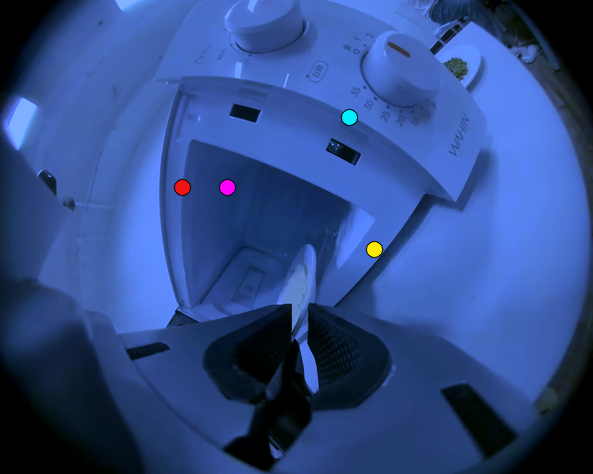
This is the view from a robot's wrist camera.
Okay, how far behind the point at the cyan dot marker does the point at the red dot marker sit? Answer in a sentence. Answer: The gap is 5.0 cm.
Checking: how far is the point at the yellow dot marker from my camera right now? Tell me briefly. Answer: Around 12.5 cm.
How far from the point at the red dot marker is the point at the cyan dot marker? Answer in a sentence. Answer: I get 15.1 cm.
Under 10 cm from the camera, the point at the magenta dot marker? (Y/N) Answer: N
